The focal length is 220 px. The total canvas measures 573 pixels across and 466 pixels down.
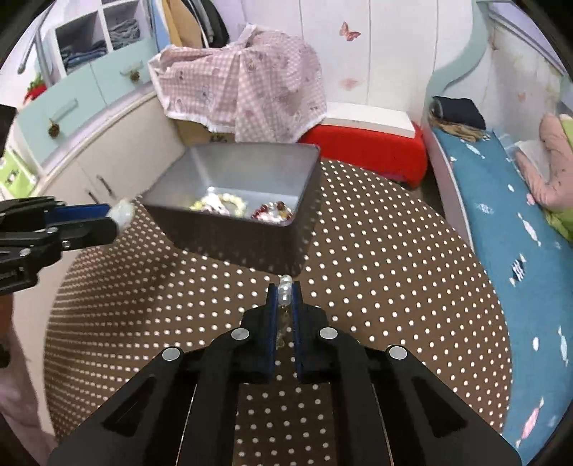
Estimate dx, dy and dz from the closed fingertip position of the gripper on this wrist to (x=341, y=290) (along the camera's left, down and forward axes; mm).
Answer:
(-47, 6, 45)

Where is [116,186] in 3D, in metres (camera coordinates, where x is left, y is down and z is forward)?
(0.657, -0.205, 0.682)

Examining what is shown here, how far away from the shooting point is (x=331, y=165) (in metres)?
0.274

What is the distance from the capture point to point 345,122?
1.054 m

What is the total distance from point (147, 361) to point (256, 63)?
87.4 cm

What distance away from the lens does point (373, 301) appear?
16.4cm

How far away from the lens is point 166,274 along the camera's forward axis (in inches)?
8.00

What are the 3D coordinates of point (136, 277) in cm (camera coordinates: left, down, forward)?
(16.2, 4.4, 20.5)

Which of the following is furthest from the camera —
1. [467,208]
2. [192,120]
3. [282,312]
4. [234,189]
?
[192,120]

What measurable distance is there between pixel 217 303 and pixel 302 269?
8.0 cm

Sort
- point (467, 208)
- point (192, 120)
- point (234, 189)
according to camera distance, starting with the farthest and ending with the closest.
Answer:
point (192, 120) > point (467, 208) > point (234, 189)

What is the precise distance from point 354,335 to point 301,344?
9.2cm

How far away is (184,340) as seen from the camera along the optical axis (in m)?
0.161

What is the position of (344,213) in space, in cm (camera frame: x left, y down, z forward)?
(-6.5, -2.6, 22.3)

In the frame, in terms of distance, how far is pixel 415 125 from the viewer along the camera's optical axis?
1097 mm

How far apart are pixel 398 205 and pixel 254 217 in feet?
0.518

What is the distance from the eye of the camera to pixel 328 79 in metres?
1.123

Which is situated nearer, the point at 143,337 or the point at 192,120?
the point at 143,337

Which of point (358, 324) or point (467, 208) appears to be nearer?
point (358, 324)

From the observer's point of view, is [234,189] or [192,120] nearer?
[234,189]

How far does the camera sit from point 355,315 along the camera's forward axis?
160mm

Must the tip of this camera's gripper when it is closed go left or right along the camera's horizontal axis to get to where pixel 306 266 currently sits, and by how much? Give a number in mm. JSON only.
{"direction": "right", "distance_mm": 20}

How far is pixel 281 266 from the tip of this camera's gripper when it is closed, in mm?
48

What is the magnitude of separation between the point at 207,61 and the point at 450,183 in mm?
1066

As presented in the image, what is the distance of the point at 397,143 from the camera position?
39.03 inches

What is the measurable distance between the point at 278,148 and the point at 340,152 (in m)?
1.098

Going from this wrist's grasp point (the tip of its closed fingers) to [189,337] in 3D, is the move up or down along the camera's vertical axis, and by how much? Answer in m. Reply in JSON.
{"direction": "down", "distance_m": 0.047}
